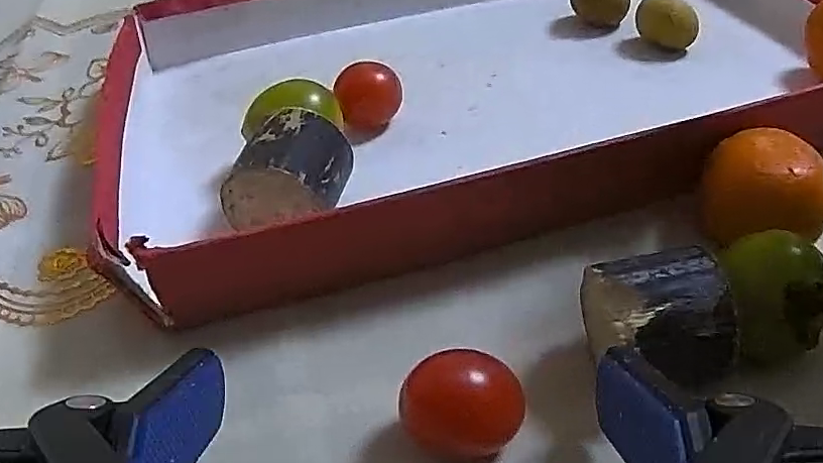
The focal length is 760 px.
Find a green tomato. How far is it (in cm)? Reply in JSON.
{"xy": [294, 97], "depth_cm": 25.5}
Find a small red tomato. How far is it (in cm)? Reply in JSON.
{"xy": [367, 94], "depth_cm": 28.3}
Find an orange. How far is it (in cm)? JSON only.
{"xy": [766, 183], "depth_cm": 20.3}
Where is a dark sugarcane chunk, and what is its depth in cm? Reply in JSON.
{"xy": [662, 317], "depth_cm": 15.9}
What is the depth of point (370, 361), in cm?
19.3
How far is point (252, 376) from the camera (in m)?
0.191
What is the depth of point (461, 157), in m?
0.272
